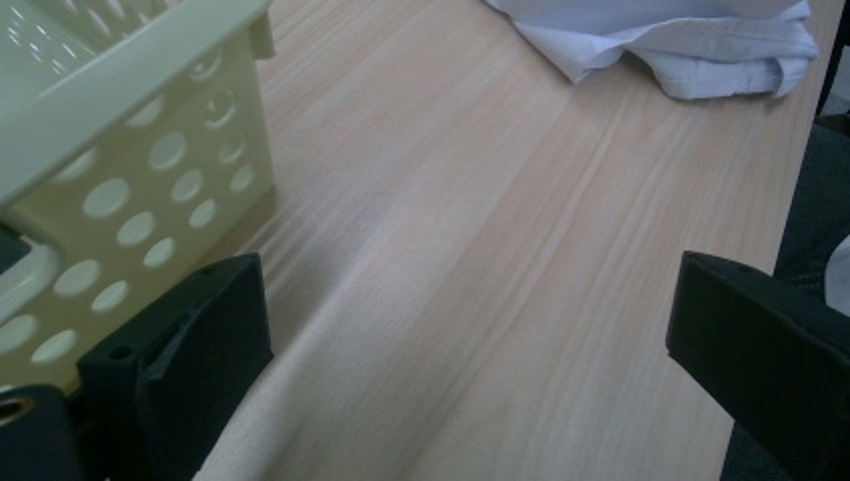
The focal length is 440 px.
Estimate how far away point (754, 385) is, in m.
0.073
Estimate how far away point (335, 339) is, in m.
0.136
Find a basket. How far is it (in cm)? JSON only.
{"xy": [137, 169], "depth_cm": 8.8}
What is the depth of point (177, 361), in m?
0.062
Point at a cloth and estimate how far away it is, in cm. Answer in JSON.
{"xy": [720, 47], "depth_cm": 19.4}
